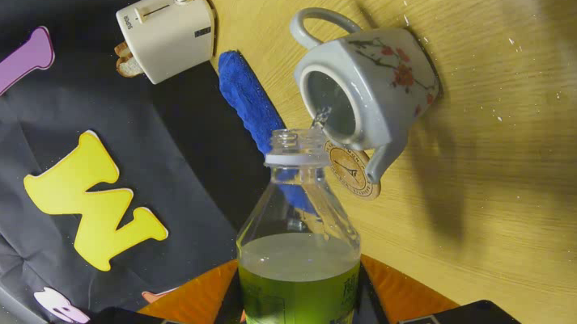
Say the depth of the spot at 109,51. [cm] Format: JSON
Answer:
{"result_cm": 44.2}
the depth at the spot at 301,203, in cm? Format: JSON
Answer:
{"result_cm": 10.2}
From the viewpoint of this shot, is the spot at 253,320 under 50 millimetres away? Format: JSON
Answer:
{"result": false}
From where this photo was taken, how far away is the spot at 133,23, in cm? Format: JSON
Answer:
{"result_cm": 28.4}
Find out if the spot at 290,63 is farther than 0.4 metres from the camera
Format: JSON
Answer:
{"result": false}
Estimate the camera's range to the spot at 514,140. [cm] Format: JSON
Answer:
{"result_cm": 9.9}
